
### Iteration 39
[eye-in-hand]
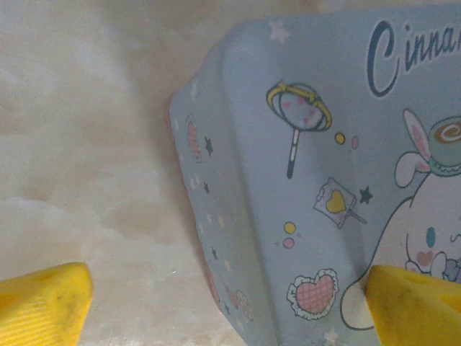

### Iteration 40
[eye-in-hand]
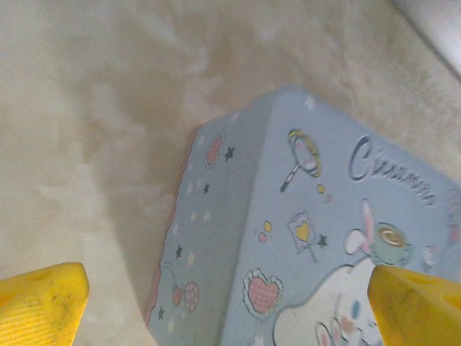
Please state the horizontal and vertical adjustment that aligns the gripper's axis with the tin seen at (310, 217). right: 1.3 inches and up: 0.3 inches
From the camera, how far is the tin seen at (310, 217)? 4.5 inches
